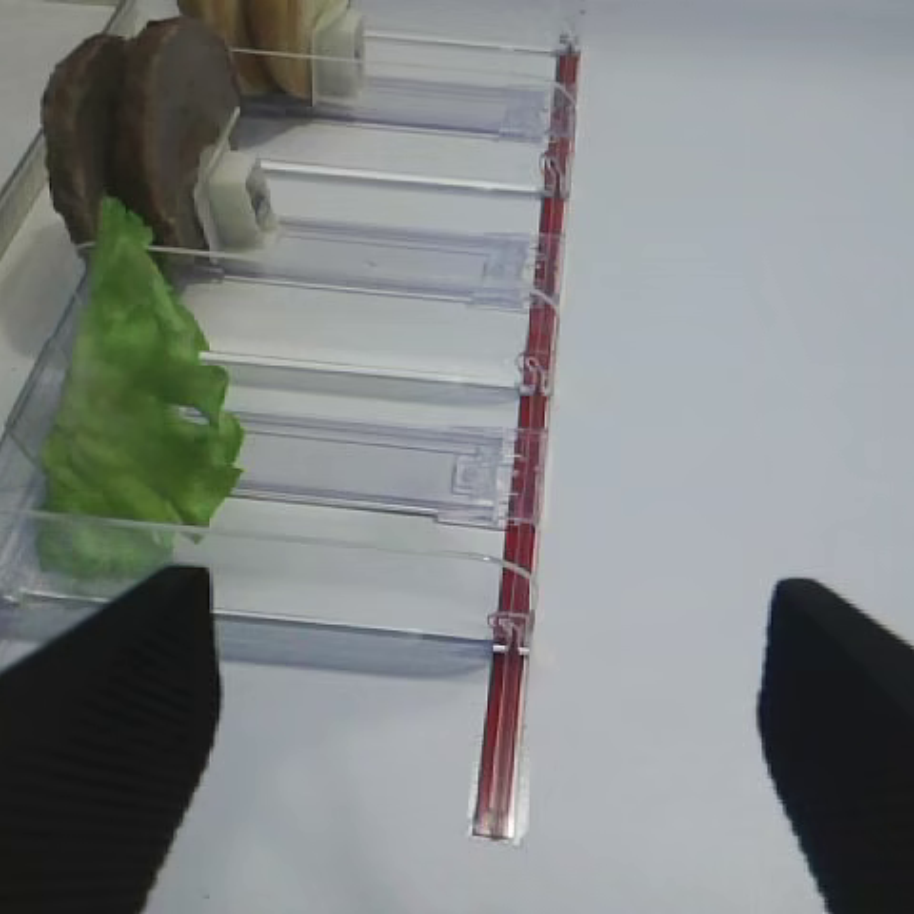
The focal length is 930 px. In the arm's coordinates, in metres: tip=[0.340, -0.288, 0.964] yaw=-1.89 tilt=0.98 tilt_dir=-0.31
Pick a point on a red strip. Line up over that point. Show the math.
Red strip: at (505, 703)
Spot straight below the gripper: (505, 859)
Error right in the picture ~ 0.000 m
Error up in the picture ~ 0.044 m
Picture right, in the arm's axes = (cos(yaw), sin(yaw)) = (cos(-1.89), sin(-1.89)) = (-0.314, -0.949)
Picture up, in the arm's axes = (-sin(yaw), cos(yaw)) = (0.949, -0.314)
Move = error right * picture right + error up * picture up = 0.000 * (-0.314, -0.949) + 0.044 * (0.949, -0.314) = (0.042, -0.014) m
Target = tip + move = (0.340, -0.288) + (0.042, -0.014) = (0.382, -0.302) m
Length of the move = sqrt(0.042**2 + (-0.014)**2) = 0.044 m
Lined up before the move (within 0.02 m)? 0.044 >= 0.02, so no
